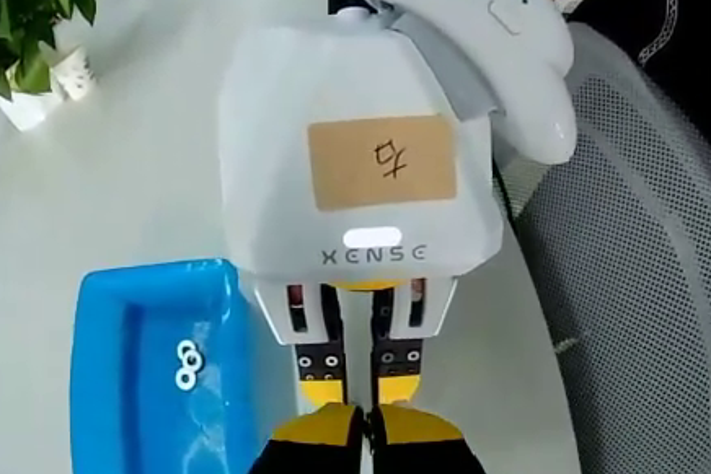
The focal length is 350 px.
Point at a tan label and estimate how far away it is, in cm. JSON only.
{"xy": [392, 158], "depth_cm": 5.6}
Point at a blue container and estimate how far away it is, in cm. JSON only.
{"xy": [163, 427], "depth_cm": 18.3}
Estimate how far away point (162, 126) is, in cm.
32.0
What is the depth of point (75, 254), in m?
0.243
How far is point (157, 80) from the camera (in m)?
0.365
